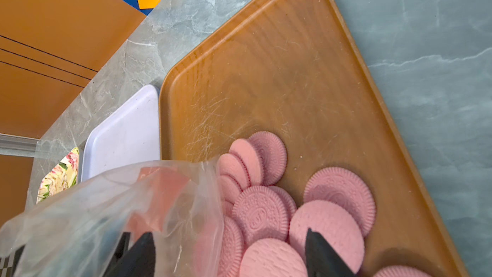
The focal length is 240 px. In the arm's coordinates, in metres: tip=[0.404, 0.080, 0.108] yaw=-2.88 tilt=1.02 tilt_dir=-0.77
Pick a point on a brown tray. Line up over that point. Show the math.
Brown tray: at (277, 74)
Going straight down, the gripper lands at: (319, 229)
Gap right in the picture ≈ -0.023 m
Gap up in the picture ≈ 0.116 m
Picture right, in the arm's axes = (cos(yaw), sin(yaw)) = (cos(-2.88), sin(-2.88)) = (-0.966, -0.259)
Picture up, in the arm's axes = (-sin(yaw), cos(yaw)) = (0.259, -0.966)
Move = gap right · picture right + gap up · picture up = -0.023 · (-0.966, -0.259) + 0.116 · (0.259, -0.966) = (0.052, -0.106) m
Target = tip + move = (0.404, 0.080) + (0.052, -0.106) = (0.456, -0.026) m
Length of the move = √(0.052² + (-0.106)²) = 0.118 m
Lined up before moving (within 0.02 m)? 0.118 ≥ 0.02, so no
